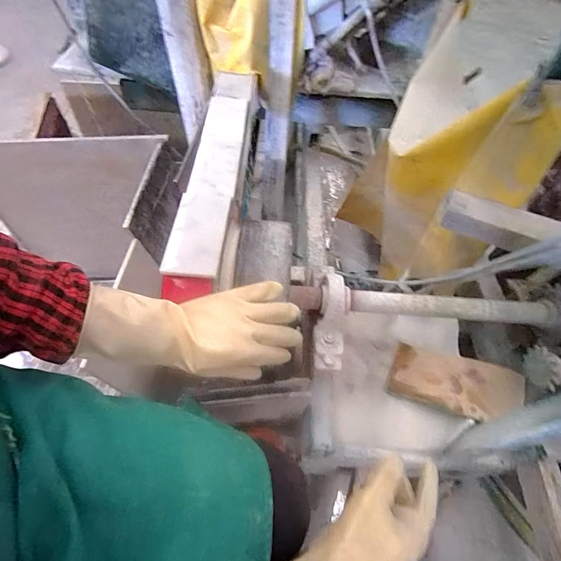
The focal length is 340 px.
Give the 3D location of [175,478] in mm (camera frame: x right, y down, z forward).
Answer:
(-102, 192, 327)

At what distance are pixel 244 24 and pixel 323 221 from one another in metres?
0.494

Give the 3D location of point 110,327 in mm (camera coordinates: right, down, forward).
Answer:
(-192, 53, 380)

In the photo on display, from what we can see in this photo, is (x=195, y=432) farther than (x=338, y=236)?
No

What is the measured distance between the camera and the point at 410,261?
89.9cm

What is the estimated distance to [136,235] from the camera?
0.742 m

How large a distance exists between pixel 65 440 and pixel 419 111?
907 millimetres

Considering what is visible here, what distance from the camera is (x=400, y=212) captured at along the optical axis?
33.36 inches

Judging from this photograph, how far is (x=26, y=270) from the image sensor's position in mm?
323

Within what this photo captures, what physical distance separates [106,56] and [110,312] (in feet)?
2.454

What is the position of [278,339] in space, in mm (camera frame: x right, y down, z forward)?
(-2, 82, 468)

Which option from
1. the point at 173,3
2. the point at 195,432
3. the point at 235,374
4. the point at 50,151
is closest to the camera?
the point at 195,432

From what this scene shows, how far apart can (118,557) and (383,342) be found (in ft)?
2.138

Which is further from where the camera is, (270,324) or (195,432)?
(270,324)

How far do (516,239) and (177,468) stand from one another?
581mm

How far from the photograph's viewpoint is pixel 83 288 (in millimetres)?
362

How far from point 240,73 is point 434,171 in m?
0.480

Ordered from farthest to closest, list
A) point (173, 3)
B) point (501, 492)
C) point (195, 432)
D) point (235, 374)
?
point (501, 492)
point (173, 3)
point (235, 374)
point (195, 432)

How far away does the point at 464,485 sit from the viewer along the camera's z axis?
103.6 cm

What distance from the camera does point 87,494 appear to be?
11.95 inches

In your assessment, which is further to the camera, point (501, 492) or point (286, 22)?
point (501, 492)

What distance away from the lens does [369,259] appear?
58.35 inches

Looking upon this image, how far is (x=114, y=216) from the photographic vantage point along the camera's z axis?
3.356ft
